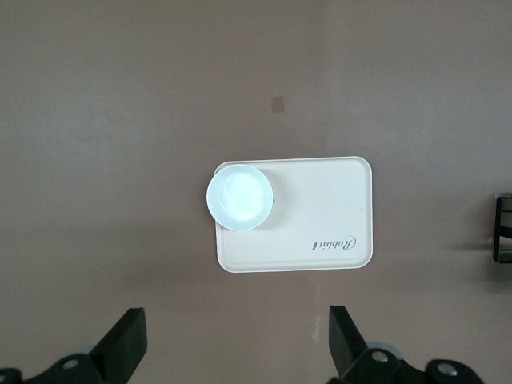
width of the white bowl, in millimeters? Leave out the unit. 119
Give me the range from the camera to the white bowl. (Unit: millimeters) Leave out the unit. 589
